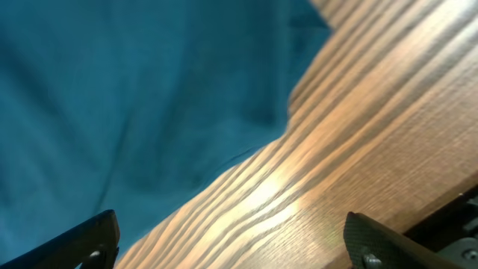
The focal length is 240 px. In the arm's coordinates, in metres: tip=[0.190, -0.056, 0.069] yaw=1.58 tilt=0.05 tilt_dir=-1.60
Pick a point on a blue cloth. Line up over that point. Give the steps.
Blue cloth: pixel (146, 82)
Where the gripper would land: (242, 136)
Offset right in the picture ≈ -0.063 m
Offset up in the picture ≈ 0.037 m
Picture right, in the arm's axes = (cos(yaw), sin(yaw)) = (cos(1.58), sin(1.58)) = (-0.009, 1.000)
Picture up, in the arm's axes = (-sin(yaw), cos(yaw)) = (-1.000, -0.009)
Move = offset right × picture right + offset up × picture up = -0.063 × (-0.009, 1.000) + 0.037 × (-1.000, -0.009) = (-0.036, -0.063) m
Target = tip + move = (0.190, -0.056) + (-0.036, -0.063) = (0.154, -0.119) m
Distance to move = √((-0.036)² + (-0.063)²) = 0.073 m
Lined up before moving (within 0.02 m)? 0.073 ≥ 0.02, so no
